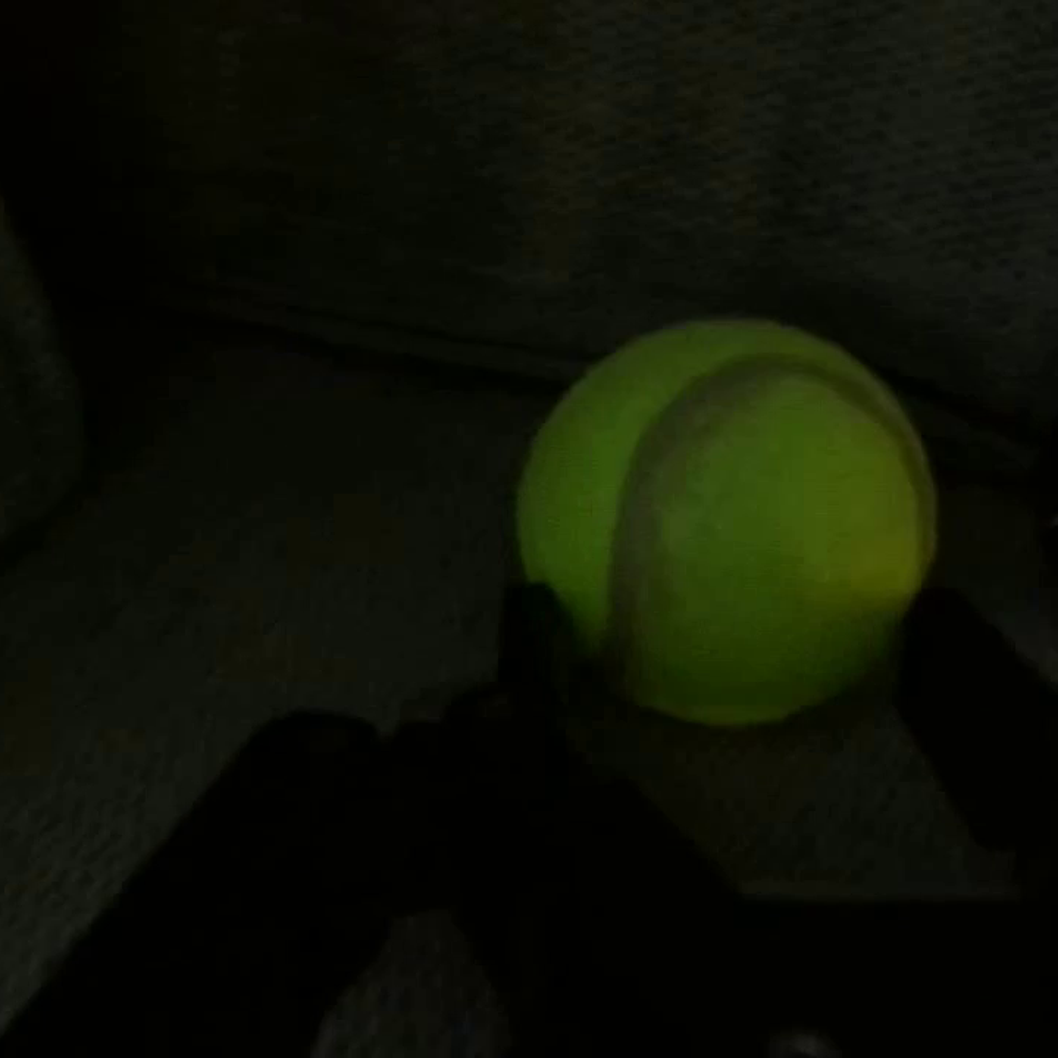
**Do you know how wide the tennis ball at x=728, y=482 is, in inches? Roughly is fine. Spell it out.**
Two inches

